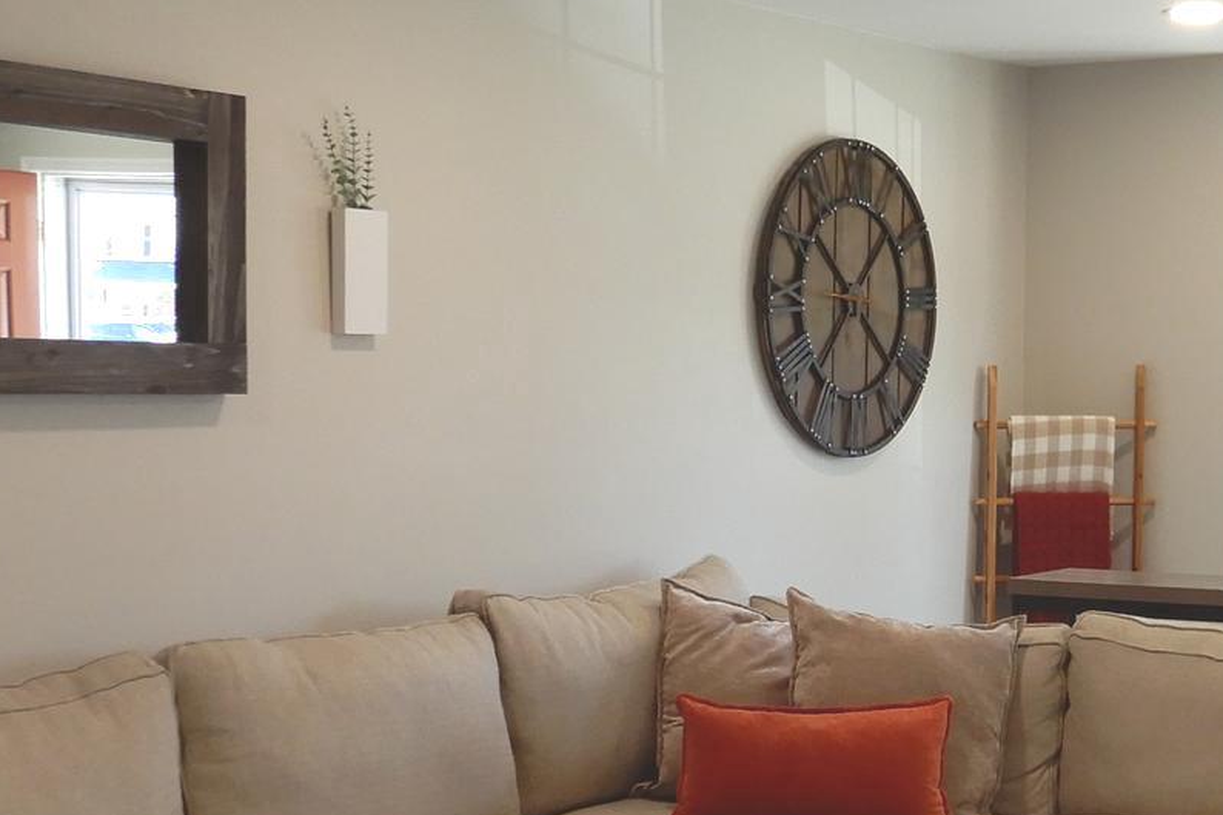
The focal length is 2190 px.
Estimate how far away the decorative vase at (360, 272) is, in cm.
477.5
